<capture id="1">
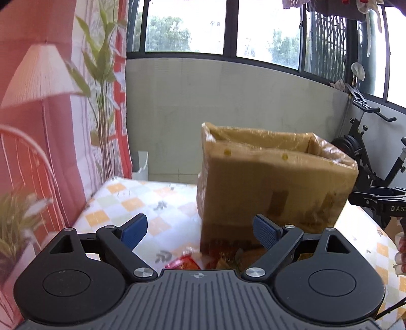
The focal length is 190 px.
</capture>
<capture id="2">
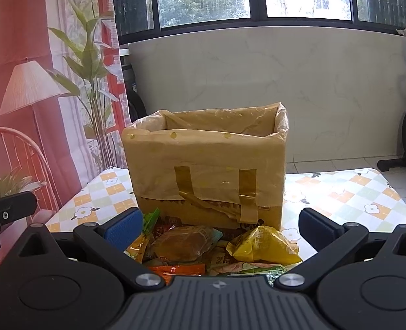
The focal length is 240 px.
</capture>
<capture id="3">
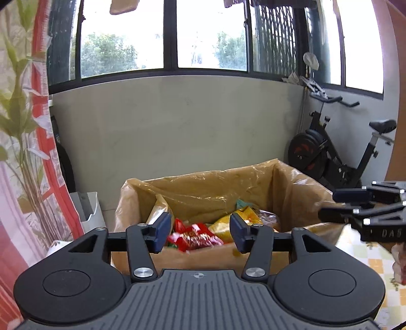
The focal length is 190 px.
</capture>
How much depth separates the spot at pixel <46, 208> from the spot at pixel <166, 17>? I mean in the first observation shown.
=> It's 85.7 centimeters farther away.
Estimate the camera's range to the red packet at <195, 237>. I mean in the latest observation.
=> About 23.1 centimeters from the camera.
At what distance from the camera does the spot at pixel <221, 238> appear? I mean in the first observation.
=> Around 34.2 centimeters.
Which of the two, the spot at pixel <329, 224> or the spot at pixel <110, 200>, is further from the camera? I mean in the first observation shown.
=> I'd go with the spot at pixel <110, 200>.
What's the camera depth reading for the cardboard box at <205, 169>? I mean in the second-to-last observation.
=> Roughly 40.6 centimeters from the viewpoint.
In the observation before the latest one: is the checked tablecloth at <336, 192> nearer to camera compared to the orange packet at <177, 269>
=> No
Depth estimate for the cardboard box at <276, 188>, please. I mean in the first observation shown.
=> Roughly 28.5 centimeters from the viewpoint.
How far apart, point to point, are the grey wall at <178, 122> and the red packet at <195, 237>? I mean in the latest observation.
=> roughly 122.7 centimeters
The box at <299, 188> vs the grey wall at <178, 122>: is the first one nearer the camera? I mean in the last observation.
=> Yes
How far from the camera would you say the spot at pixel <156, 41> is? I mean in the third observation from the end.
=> Its depth is about 127.9 centimeters.
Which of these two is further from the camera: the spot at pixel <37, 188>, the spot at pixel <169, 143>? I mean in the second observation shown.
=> The spot at pixel <37, 188> is the farther one.
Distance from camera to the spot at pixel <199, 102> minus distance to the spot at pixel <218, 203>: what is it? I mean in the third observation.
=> The spot at pixel <199, 102> is 101.9 centimeters farther back.
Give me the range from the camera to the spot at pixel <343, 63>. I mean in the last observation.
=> That's 120.7 centimeters.
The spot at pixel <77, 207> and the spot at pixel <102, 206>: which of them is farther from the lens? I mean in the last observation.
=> That would be the spot at pixel <102, 206>.
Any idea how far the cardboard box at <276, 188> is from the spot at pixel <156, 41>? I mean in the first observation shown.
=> Looks like 156.8 centimeters.
